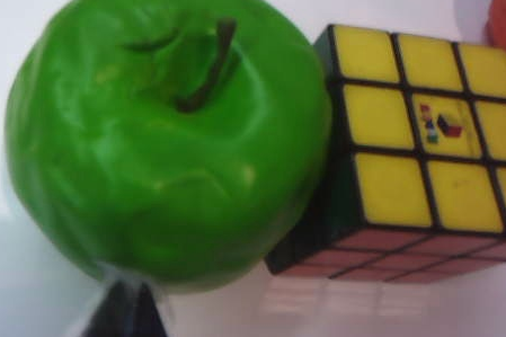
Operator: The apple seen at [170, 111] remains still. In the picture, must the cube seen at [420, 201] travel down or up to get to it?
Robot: up
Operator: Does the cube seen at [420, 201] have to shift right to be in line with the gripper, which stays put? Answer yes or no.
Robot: no
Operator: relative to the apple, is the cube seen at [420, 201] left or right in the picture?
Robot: right
